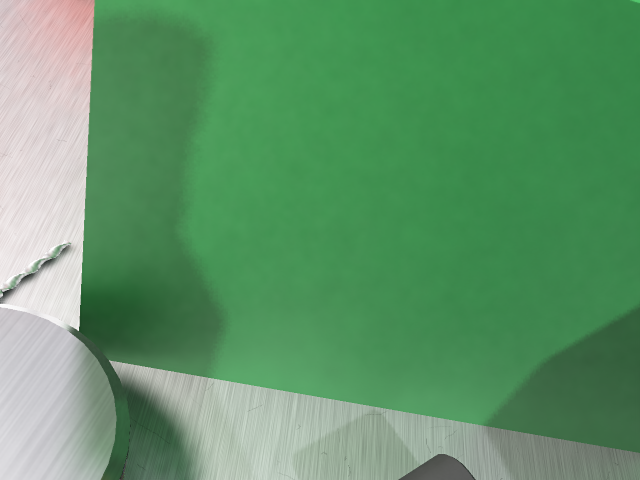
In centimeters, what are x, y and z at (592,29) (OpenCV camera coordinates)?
(5.7, -4.4, 15.1)

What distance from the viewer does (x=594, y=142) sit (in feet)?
0.567

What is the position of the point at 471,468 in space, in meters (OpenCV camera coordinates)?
(0.055, 0.083, 0.262)

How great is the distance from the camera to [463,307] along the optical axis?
22.2 centimetres

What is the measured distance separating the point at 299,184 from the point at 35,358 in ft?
0.303

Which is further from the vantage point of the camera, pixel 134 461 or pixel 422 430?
pixel 422 430

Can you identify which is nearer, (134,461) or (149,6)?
(149,6)

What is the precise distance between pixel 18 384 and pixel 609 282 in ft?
0.562

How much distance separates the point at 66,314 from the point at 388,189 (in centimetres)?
13.6

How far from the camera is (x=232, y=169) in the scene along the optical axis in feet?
0.602

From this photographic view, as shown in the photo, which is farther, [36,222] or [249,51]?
[36,222]

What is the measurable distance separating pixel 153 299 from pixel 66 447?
52 millimetres

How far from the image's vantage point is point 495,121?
0.169 metres

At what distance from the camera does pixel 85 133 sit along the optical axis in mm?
321

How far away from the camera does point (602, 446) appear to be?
28.4 centimetres

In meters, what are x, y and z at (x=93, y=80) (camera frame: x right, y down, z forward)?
(-0.052, -0.037, 0.165)

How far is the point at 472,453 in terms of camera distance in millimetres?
266

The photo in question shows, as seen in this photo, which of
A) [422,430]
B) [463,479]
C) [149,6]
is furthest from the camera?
[422,430]

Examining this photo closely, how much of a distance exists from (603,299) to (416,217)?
0.223 ft

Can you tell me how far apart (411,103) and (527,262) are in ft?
0.218

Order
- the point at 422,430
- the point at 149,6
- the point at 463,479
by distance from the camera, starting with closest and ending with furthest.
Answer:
the point at 149,6, the point at 463,479, the point at 422,430

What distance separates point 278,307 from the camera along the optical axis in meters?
0.225

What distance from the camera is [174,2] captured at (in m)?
0.150
